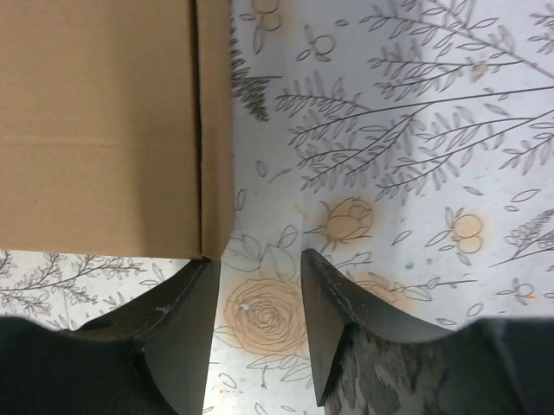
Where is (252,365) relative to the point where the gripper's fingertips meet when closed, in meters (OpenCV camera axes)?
(-0.005, 0.055, 0.026)

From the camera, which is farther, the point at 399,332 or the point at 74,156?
the point at 74,156

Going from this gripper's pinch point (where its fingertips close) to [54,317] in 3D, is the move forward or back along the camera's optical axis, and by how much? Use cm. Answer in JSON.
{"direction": "forward", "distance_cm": 2.9}

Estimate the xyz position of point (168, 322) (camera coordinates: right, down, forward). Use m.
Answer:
(-0.023, 0.024, 0.076)

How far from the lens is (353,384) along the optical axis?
6.8 centimetres

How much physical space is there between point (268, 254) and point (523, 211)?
9.7cm

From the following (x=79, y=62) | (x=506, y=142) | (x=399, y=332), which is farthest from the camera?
(x=506, y=142)

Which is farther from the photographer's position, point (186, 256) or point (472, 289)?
point (472, 289)

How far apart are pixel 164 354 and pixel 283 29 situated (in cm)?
10.9

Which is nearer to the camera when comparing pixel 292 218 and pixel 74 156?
pixel 74 156

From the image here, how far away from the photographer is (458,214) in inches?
5.64

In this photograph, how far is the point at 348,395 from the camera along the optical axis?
7.3cm

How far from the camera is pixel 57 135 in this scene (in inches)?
4.51

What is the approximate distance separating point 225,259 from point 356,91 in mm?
84

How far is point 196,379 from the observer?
0.099m

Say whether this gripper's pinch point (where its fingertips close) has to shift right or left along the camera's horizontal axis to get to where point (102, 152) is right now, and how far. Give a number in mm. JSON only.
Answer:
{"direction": "left", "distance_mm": 48}

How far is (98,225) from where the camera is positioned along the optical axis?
12.1 cm

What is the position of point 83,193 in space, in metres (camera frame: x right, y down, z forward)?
(-0.063, -0.005, 0.119)

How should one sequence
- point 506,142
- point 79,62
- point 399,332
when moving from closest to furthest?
point 399,332 → point 79,62 → point 506,142

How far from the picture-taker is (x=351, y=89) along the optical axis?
0.132 metres

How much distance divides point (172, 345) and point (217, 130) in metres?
0.066

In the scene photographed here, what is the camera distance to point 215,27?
114mm

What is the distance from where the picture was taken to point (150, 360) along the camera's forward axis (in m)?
0.059

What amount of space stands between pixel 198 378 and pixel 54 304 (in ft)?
0.367

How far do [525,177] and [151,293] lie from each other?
132mm

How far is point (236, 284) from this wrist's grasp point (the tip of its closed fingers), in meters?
0.021

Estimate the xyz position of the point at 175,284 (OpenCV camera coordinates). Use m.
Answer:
(-0.028, 0.021, 0.102)
